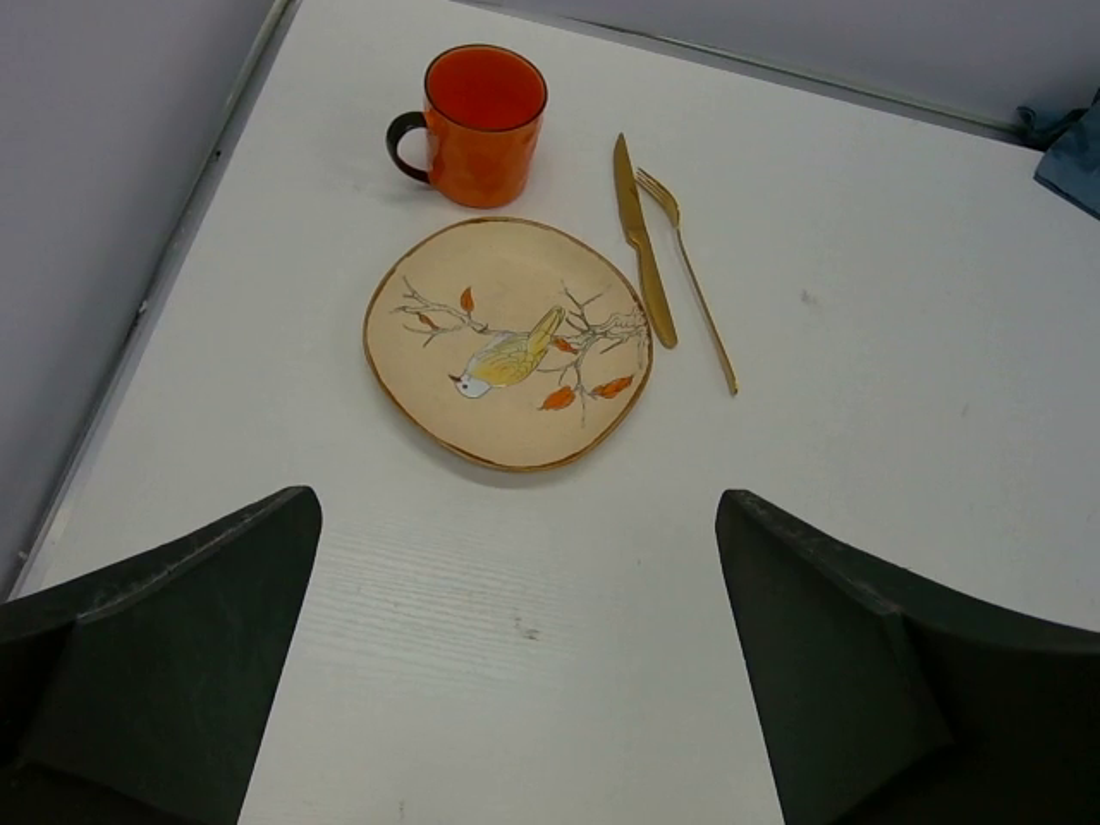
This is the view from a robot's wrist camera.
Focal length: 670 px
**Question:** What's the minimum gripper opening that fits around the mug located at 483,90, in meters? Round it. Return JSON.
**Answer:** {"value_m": 0.09}

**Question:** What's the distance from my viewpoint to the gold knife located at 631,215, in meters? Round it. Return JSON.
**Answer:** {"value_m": 0.55}

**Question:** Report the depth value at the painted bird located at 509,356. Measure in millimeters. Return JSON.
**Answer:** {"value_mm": 481}

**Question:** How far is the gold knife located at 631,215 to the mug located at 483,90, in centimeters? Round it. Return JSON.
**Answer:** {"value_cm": 15}

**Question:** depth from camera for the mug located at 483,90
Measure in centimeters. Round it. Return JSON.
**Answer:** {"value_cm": 50}

